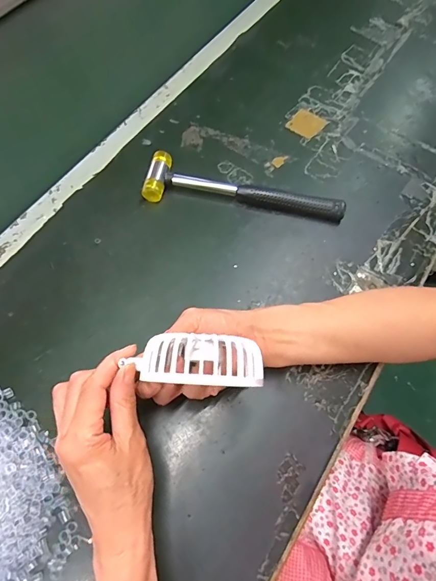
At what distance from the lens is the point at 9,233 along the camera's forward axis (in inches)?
17.80

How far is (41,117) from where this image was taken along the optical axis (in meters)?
0.80

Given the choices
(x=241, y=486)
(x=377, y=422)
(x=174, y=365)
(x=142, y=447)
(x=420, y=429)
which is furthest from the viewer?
(x=420, y=429)

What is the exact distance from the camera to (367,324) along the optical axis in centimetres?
35.5

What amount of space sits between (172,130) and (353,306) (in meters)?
0.33

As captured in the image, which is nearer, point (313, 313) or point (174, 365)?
point (174, 365)

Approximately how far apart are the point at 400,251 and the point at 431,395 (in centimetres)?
75.7

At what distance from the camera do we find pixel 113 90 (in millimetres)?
814

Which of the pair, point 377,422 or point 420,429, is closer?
point 377,422

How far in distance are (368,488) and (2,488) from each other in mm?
350

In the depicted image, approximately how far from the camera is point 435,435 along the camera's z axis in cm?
102.9

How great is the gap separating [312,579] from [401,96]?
62.0 centimetres

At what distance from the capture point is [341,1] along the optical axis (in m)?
0.63

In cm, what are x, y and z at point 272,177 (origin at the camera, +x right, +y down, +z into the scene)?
(7.0, -14.5, 48.9)

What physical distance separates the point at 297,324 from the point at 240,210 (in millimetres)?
179

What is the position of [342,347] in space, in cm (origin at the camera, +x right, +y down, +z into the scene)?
(11.8, 5.4, 35.9)

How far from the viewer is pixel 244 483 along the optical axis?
1.143 feet

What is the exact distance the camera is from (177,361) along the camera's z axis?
250 mm

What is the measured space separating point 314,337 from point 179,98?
0.39 metres

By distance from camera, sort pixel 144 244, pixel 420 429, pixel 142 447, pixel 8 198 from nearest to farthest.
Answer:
pixel 142 447 < pixel 144 244 < pixel 8 198 < pixel 420 429

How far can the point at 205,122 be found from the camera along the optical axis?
52.1 centimetres

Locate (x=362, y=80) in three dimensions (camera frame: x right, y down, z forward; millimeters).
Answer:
(215, -313, 567)

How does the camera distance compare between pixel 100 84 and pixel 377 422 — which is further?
pixel 100 84
